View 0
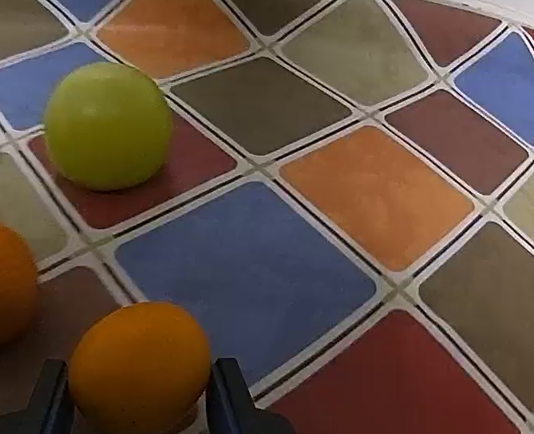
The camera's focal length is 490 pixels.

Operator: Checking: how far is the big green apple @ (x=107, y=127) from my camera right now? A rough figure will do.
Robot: Roughly 0.16 m from the viewpoint.
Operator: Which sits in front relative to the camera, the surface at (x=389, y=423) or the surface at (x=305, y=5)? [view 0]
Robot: That would be the surface at (x=389, y=423).
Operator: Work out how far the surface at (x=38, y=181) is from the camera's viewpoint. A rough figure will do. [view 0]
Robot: Approximately 0.18 m.
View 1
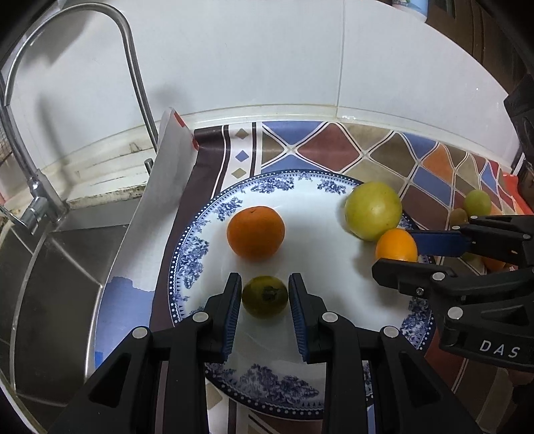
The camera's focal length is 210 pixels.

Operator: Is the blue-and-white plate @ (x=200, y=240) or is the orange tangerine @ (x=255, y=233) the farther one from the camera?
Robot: Farther: the blue-and-white plate
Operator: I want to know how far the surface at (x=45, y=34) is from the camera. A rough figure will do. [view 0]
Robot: About 0.27 m.
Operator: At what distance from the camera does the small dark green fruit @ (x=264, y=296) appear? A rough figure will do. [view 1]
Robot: Estimated at 0.10 m.
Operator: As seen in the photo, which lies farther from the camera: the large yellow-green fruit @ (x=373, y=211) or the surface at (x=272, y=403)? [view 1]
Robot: The large yellow-green fruit @ (x=373, y=211) lies farther out.
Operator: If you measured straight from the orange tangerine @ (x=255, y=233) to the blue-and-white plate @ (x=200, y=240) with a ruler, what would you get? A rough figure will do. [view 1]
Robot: That's roughly 0.05 m.
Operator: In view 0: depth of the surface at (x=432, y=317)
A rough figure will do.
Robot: The camera is 0.17 m from the surface at (x=432, y=317).
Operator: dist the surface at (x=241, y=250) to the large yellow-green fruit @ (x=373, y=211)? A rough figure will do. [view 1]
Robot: Straight line: 0.10 m.
